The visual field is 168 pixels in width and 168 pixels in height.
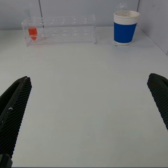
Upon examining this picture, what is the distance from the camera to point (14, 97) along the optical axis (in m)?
0.095

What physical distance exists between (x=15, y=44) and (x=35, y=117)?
35.7 cm

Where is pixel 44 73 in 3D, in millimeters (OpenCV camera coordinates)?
(-99, -25, 386)

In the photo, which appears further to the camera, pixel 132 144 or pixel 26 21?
pixel 26 21

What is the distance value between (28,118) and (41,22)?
0.504m

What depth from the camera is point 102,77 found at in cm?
37.1

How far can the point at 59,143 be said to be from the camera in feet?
0.771

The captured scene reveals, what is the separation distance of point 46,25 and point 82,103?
0.494m

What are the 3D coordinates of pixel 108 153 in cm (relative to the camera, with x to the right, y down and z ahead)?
(3.5, 10.0, 22.3)

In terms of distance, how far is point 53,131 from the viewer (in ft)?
0.828

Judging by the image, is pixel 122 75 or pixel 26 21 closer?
pixel 122 75

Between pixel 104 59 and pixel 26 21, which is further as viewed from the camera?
pixel 26 21

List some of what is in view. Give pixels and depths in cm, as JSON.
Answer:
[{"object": "rack", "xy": [66, 29], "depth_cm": 58.2}]

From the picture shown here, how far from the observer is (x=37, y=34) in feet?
1.710

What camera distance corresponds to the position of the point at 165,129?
0.254 metres

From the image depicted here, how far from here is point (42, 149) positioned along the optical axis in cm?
22.7

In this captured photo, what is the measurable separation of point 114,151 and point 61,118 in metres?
0.104

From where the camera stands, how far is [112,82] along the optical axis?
355 mm
